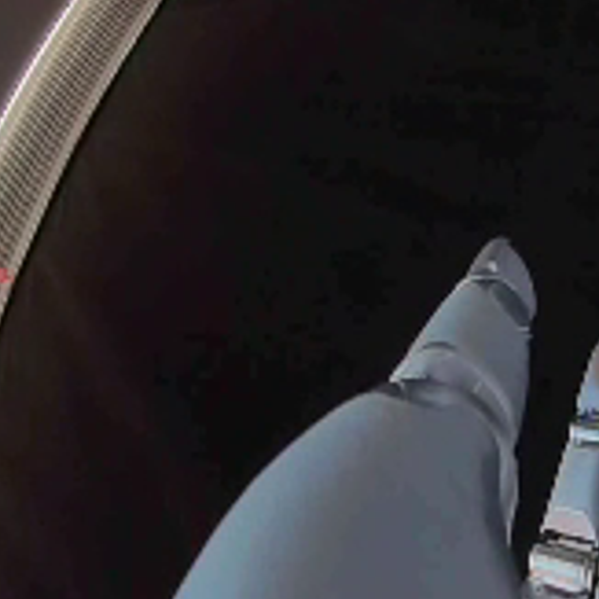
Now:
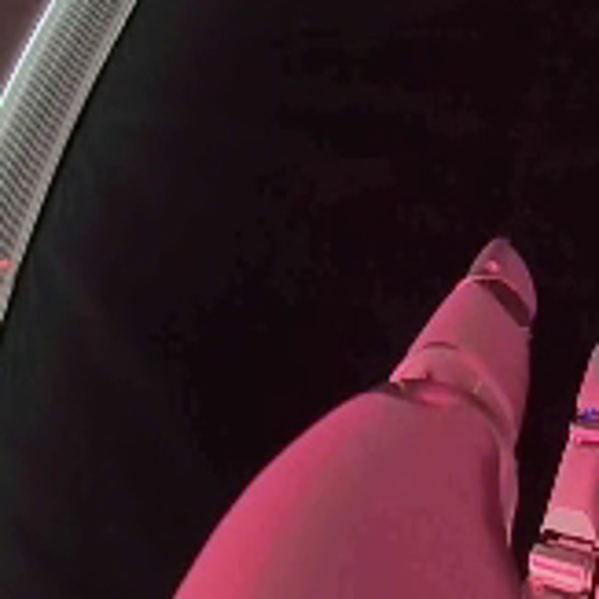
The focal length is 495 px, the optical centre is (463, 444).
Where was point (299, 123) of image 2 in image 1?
[303, 165]
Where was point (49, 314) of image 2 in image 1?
[44, 327]
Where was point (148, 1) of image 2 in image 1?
[162, 20]
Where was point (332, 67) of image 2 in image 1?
[339, 112]
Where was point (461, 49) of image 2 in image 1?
[468, 107]
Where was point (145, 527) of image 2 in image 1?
[128, 556]
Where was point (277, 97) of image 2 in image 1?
[283, 136]
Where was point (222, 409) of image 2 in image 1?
[211, 448]
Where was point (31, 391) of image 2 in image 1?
[21, 403]
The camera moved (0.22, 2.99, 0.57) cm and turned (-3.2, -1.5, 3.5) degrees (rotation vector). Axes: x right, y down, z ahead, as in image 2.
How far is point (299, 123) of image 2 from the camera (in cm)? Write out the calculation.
Same point in image 1: (303, 165)
Lens distortion: too large to triangulate
Estimated depth ≈ 73.4 cm
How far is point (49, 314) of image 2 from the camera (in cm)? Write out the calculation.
Same point in image 1: (44, 327)
Lens distortion: too large to triangulate
Estimated depth ≈ 78.8 cm
